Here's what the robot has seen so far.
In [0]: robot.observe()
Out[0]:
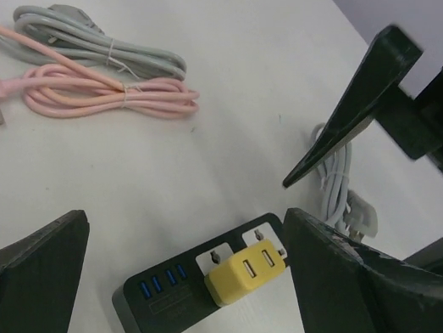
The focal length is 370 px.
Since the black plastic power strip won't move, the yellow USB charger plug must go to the left in the image to meet it.
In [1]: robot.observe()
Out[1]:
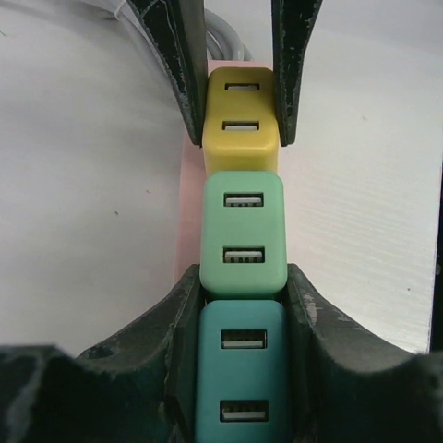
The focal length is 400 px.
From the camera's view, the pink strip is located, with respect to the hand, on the left.
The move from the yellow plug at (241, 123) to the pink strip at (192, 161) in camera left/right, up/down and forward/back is 0.024 m left, 0.005 m down and 0.052 m forward.
